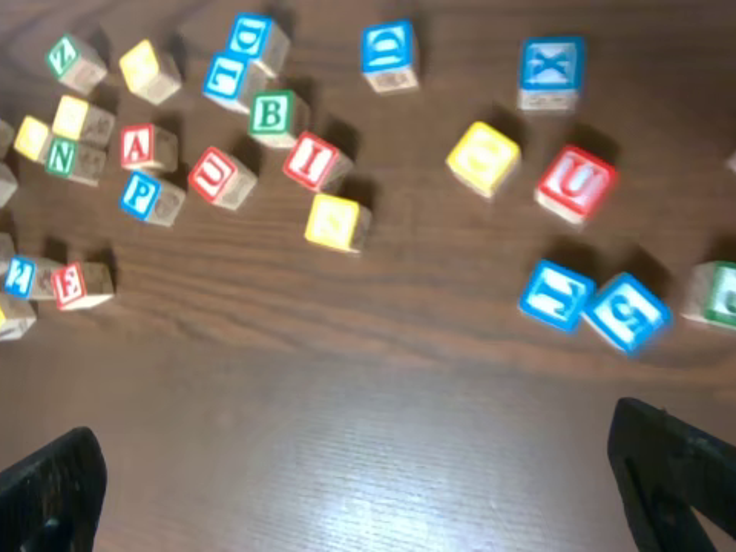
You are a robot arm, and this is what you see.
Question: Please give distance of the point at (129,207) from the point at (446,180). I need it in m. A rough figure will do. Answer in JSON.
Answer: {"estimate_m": 0.23}

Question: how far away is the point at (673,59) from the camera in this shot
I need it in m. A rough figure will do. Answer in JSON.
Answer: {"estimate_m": 0.29}

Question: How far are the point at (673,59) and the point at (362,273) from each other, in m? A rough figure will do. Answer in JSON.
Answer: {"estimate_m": 0.22}

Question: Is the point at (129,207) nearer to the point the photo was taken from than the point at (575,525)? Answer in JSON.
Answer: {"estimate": false}

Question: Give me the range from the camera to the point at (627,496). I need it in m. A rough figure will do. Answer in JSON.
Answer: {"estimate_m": 0.09}

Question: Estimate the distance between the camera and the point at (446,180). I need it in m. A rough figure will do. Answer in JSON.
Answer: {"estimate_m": 0.32}

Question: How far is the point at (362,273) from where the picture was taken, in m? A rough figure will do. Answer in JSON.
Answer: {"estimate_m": 0.34}

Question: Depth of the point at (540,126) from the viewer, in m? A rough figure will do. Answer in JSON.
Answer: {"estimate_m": 0.31}

